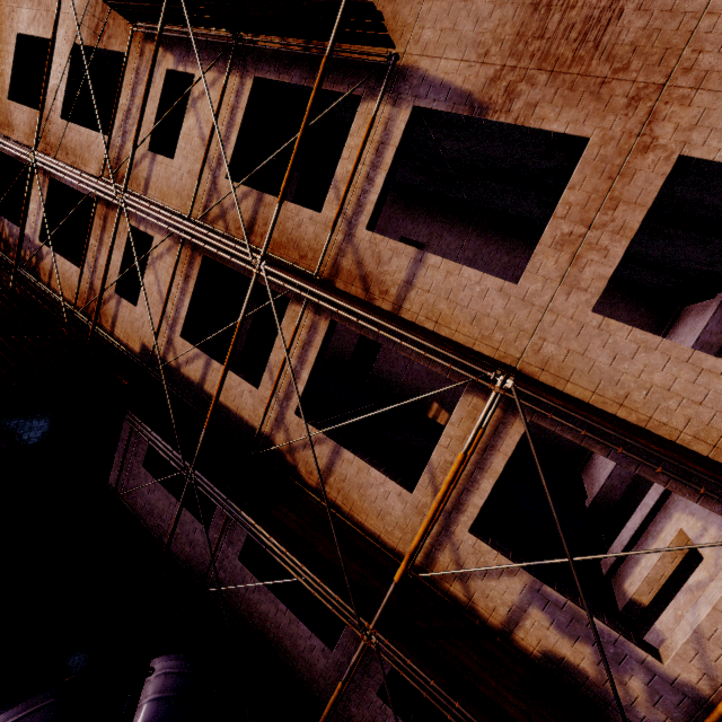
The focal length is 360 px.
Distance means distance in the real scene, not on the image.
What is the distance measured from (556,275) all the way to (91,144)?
43.4ft

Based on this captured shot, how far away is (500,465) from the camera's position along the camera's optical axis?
19.1ft

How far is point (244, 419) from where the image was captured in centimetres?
834

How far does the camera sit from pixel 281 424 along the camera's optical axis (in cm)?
785

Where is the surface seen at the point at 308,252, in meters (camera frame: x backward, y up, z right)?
(-7.37, 2.22, -1.07)

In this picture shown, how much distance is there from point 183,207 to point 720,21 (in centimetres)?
1000

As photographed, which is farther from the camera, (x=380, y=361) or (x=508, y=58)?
(x=380, y=361)

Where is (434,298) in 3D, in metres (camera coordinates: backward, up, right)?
(-6.21, 1.08, 1.27)

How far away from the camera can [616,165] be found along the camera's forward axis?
16.4ft

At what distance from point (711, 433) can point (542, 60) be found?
18.8 ft

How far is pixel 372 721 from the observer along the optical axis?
707 cm

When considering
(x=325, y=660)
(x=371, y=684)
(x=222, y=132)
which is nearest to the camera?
(x=371, y=684)

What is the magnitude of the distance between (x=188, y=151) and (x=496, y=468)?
989 centimetres

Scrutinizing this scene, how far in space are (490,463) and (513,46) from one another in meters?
6.49

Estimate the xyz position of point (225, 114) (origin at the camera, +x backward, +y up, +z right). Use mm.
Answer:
(-8281, 5655, -3118)

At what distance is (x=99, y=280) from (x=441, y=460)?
36.4ft

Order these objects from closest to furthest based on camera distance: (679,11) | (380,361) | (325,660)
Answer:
1. (679,11)
2. (325,660)
3. (380,361)

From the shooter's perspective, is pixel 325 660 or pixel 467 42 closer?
pixel 467 42

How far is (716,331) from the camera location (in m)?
10.4

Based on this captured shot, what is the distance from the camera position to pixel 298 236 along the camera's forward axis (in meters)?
7.47

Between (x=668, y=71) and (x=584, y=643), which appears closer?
(x=668, y=71)

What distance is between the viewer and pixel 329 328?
7.32m

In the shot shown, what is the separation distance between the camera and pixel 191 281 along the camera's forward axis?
8.99 m
